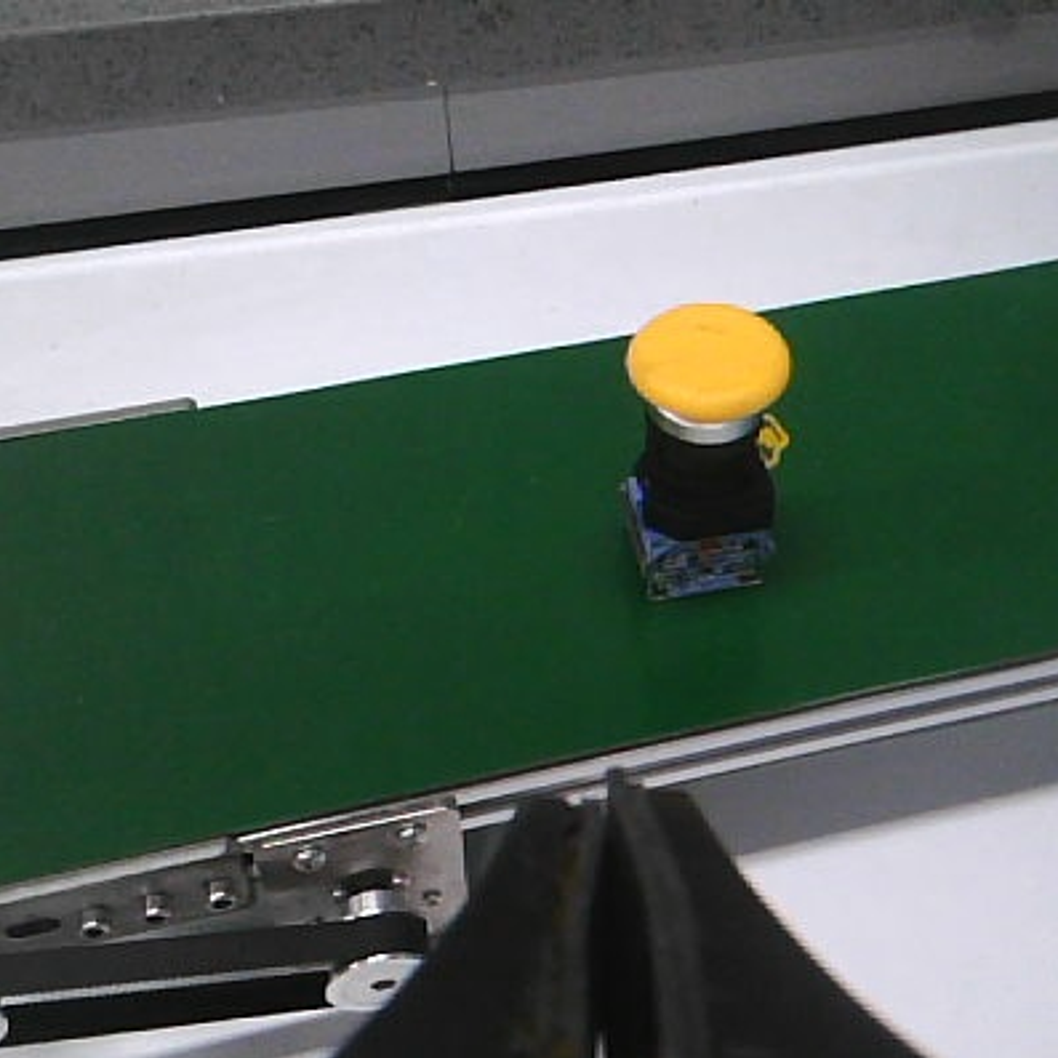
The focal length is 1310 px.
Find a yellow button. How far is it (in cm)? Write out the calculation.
Pixel: (710, 361)
Endpoints: (627, 363), (790, 363)
Span in the image = 790 − 627 = 163 px
True span ≈ 3.8 cm
Distance from the camera = focal length × true span / span in the image = 1310 × 3.8 / 163 = 30.5 cm
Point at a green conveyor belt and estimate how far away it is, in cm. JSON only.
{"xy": [206, 624], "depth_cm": 35.1}
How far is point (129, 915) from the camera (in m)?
0.31
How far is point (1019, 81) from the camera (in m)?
0.61
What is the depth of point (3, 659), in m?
0.34
